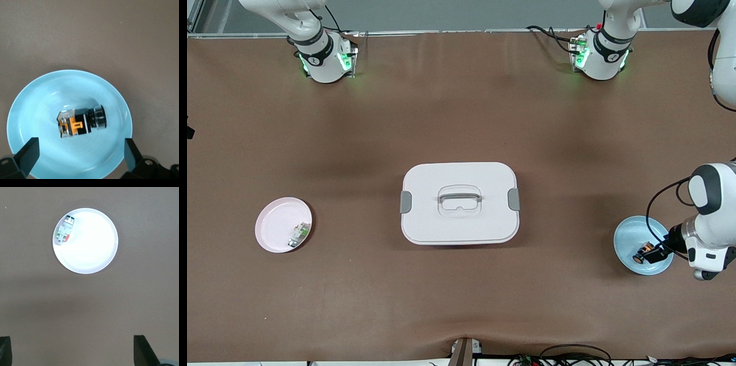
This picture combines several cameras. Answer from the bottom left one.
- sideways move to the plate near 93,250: 0.035 m right
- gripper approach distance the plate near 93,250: 0.443 m
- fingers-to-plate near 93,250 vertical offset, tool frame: 0.049 m up
